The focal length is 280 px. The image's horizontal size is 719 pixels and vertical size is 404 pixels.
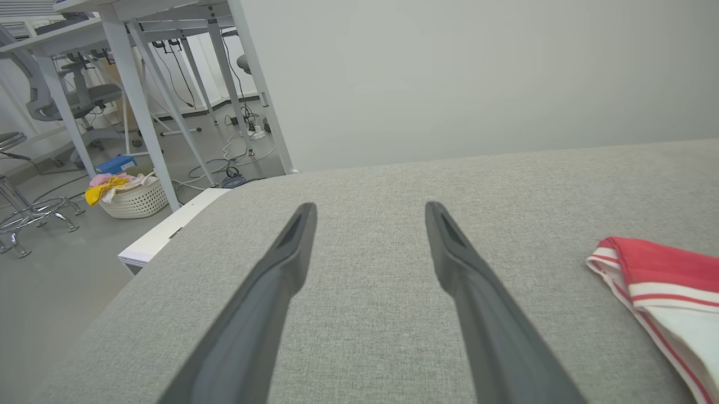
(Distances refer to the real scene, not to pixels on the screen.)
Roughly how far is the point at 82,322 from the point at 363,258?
1.049 m

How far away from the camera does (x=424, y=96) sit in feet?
1.983

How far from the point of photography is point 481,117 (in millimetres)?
610

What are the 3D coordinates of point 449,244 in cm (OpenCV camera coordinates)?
(2.8, 1.6, 8.4)

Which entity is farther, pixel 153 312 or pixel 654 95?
pixel 654 95

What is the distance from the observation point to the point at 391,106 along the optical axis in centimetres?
63.0

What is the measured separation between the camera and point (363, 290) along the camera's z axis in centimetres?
23.9

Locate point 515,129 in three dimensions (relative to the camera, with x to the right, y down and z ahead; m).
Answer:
(0.354, -0.142, 0.612)

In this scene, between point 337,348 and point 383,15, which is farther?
point 383,15

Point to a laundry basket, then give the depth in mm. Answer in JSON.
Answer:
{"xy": [132, 198], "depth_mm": 1145}

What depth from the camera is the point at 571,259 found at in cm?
22.6

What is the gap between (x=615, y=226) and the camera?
0.803 feet

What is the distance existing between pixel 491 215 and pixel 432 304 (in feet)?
0.415

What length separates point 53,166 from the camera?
7.575 ft

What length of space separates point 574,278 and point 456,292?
200 mm

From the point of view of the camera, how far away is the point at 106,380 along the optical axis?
214 millimetres

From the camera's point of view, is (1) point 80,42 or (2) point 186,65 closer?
(1) point 80,42

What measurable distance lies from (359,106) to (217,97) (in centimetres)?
256.7
